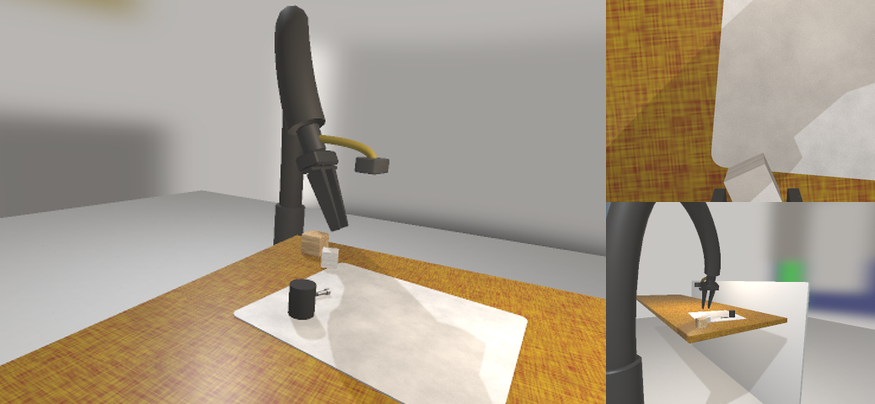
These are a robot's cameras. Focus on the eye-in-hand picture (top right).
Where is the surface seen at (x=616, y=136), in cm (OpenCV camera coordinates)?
(-9.2, 2.7, 17.7)

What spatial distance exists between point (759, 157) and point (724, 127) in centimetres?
3.4

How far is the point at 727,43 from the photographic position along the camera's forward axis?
0.169 metres

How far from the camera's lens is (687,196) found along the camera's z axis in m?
0.175

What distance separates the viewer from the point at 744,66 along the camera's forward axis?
0.553 feet

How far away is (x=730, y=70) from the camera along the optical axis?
0.555 feet

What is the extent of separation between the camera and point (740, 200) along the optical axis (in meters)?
0.143

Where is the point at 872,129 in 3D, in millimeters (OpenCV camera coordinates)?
(98, 21, 164)

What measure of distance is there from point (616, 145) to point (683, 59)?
0.268 feet

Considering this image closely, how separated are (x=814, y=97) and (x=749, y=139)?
0.057m

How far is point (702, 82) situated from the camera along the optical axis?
17.2 centimetres

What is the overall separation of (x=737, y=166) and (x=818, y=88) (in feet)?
0.268

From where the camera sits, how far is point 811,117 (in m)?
0.167

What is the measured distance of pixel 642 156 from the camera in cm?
17.6

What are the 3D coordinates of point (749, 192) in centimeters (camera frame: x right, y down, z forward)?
(0.6, 5.7, 14.2)

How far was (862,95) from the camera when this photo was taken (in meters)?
0.164

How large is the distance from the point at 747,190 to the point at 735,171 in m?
0.016
